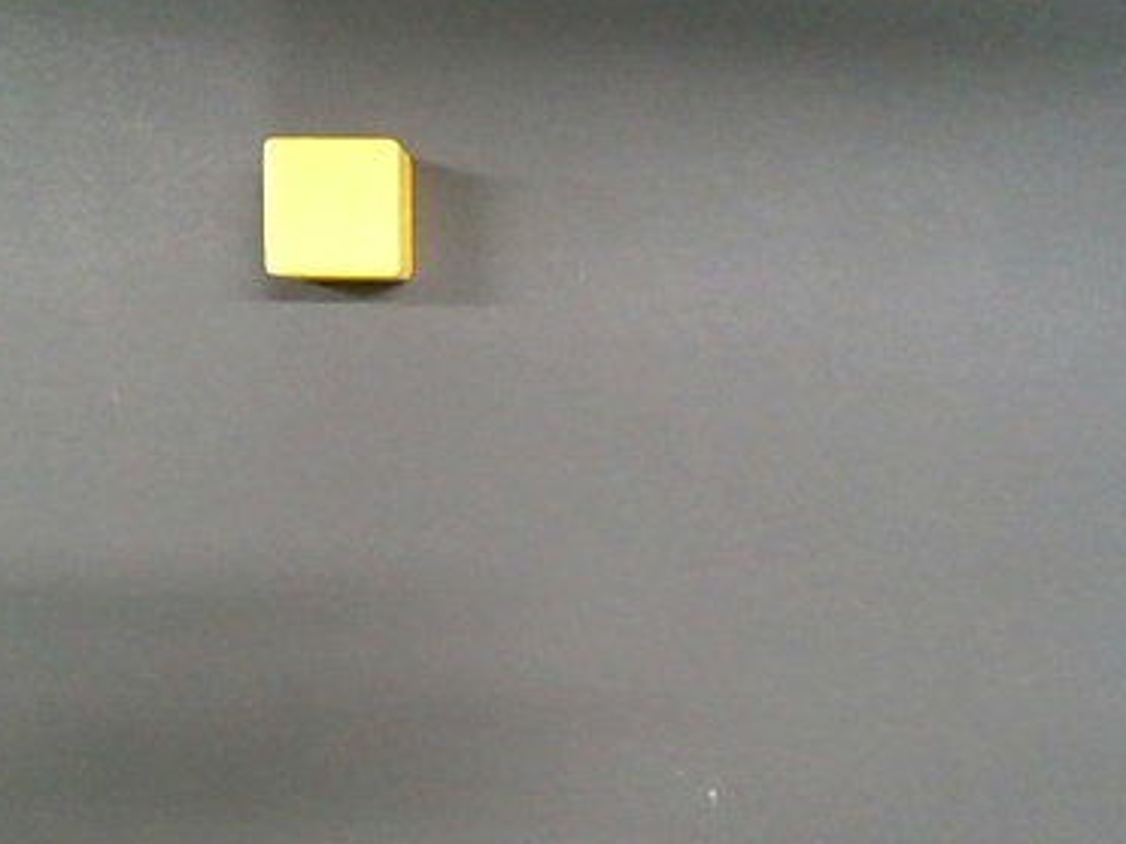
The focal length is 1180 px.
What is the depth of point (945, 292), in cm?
48.1
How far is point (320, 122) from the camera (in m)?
0.476
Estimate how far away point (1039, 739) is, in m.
0.512
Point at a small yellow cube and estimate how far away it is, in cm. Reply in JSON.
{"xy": [335, 192], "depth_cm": 42.9}
